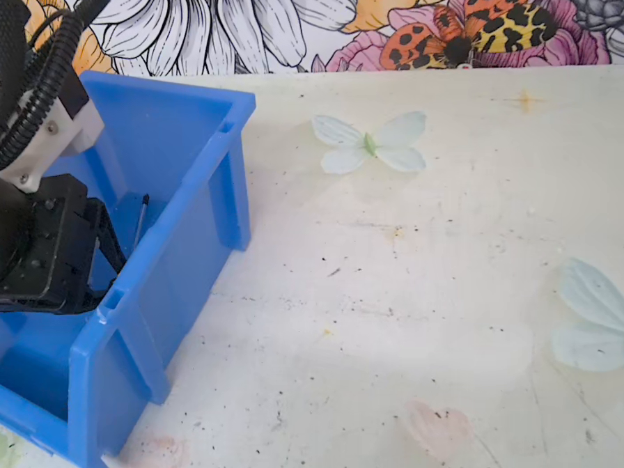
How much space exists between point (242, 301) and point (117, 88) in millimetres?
183

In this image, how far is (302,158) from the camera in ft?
1.50

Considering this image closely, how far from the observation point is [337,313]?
0.35 meters

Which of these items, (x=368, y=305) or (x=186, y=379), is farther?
(x=368, y=305)

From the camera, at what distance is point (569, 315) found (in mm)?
358

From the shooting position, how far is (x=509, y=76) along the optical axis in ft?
1.73

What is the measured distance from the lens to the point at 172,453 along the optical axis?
0.919 ft

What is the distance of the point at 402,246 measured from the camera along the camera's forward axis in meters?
0.39

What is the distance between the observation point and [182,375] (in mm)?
314

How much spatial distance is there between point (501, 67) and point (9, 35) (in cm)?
48.1

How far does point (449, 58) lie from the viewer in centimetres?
56.0

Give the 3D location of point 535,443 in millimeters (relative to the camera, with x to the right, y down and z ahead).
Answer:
(123, 114, 301)

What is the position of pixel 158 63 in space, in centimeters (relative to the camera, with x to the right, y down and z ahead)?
(-19.5, -20.0, 57.2)

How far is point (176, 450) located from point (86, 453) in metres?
0.07

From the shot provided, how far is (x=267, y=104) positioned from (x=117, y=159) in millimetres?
183

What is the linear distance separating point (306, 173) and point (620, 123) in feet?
0.86

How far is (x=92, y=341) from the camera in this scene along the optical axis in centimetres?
21.5

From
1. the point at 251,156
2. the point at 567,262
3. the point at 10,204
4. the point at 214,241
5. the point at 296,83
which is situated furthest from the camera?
the point at 296,83

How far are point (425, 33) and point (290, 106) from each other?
15.4 centimetres

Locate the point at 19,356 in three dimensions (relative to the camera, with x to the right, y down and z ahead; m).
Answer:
(-0.224, 0.088, 0.312)

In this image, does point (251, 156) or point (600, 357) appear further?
point (251, 156)

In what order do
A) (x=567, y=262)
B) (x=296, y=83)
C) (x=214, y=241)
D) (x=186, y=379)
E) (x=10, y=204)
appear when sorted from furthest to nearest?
(x=296, y=83) → (x=567, y=262) → (x=214, y=241) → (x=186, y=379) → (x=10, y=204)

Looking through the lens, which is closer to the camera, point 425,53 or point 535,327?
point 535,327
